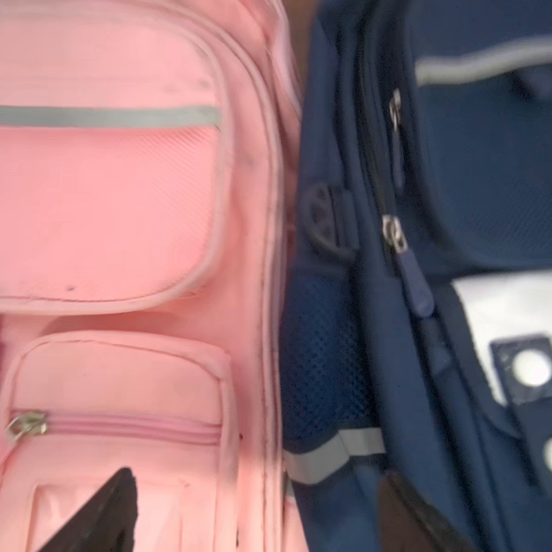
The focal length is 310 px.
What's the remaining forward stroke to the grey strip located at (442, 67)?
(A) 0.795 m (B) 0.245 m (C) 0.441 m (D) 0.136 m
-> D
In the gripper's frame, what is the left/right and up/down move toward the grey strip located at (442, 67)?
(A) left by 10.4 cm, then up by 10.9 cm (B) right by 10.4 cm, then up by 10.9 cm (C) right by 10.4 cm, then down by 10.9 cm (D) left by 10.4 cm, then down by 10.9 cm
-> B
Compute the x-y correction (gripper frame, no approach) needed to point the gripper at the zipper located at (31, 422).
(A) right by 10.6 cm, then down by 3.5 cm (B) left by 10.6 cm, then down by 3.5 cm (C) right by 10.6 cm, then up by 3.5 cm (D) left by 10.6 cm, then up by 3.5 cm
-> B
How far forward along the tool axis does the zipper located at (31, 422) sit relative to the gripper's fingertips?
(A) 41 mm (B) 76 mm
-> A
